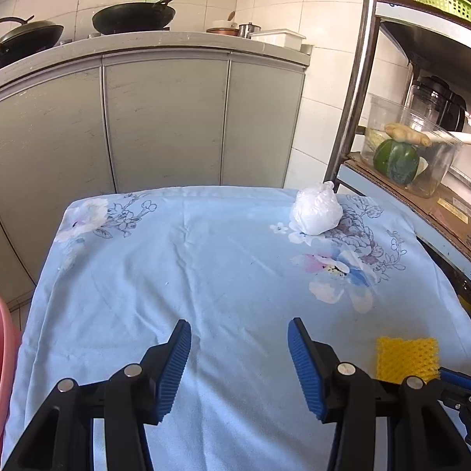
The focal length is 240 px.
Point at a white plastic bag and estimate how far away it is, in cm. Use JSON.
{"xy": [317, 211], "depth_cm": 25.9}
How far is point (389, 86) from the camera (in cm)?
51.5
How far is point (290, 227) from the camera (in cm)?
29.8
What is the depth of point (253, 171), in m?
0.964
